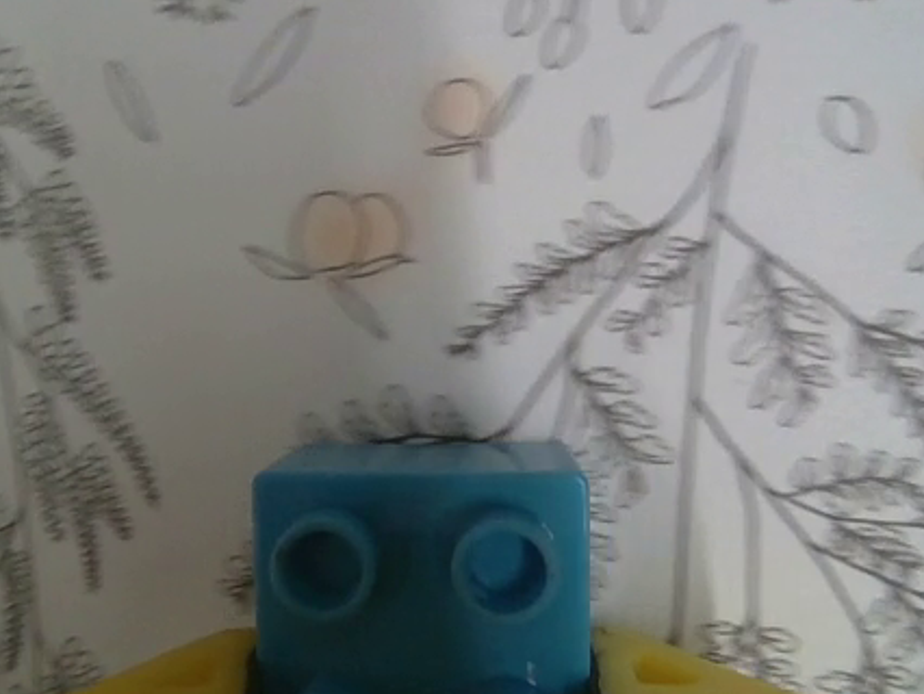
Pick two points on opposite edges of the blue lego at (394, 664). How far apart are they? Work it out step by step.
Actual span ≈ 3.1 cm
Edges: (257, 664), (591, 664)
Apparent span = 591 − 257 = 334 px
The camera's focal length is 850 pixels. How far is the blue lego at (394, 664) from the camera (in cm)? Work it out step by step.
Distance = focal length × actual span / apparent span = 850 × 3.1 / 334 = 7.9 cm
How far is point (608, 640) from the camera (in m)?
0.085
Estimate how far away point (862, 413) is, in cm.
9.0
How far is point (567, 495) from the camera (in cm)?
7.7
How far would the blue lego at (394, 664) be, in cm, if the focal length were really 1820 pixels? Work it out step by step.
Distance = focal length × actual span / apparent span = 1820 × 3.1 / 334 = 16.9 cm
